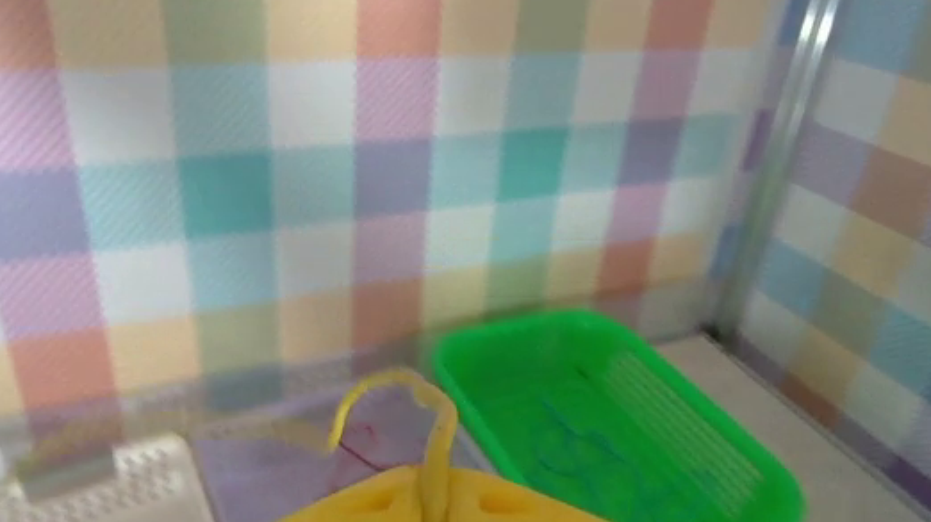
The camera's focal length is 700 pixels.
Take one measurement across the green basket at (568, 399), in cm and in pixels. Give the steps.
Actual span ≈ 39.7 cm
Opposite edges: (438, 347), (802, 501)
Span in pixels = √((802 - 438)² + (501 - 347)²) = 395 px
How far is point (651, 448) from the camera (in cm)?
82.1
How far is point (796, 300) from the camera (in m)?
0.99
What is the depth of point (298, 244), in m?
0.75
